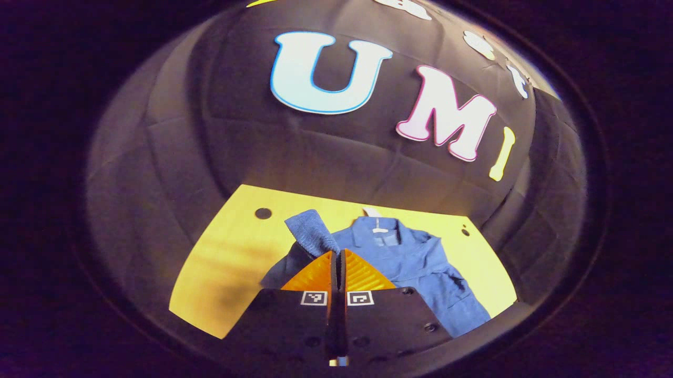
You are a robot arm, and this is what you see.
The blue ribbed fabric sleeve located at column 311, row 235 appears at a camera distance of 16.0 cm.
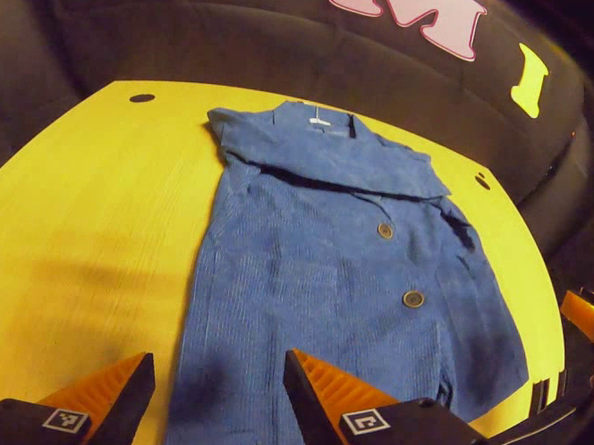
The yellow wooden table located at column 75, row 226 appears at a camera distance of 23.6 cm.
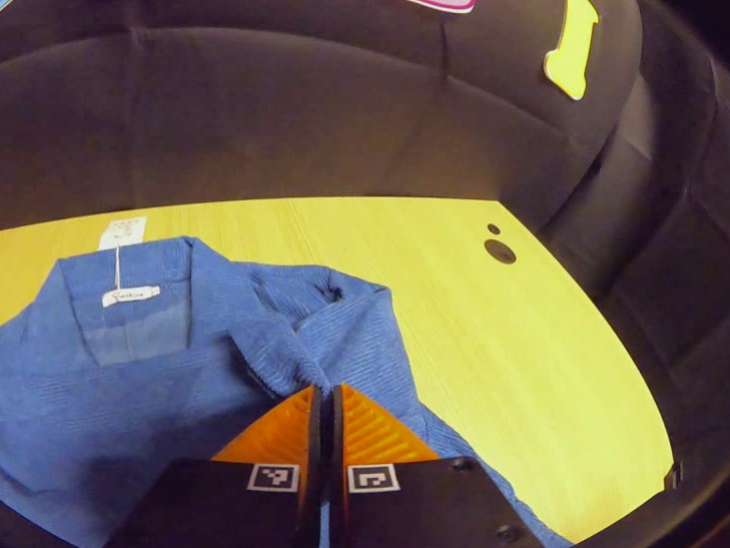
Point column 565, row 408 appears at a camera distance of 25.8 cm.
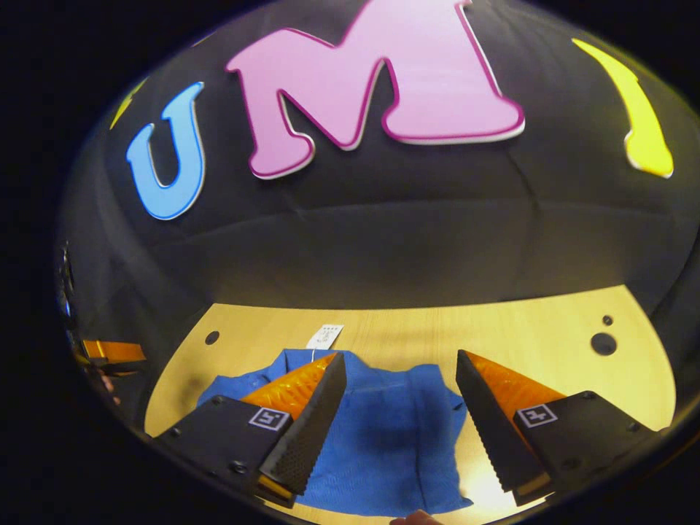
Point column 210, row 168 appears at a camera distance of 28.0 cm.
